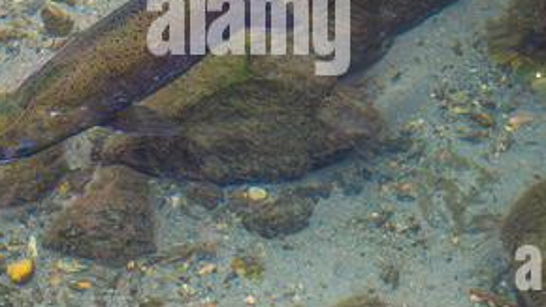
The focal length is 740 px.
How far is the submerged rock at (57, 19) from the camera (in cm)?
538.7
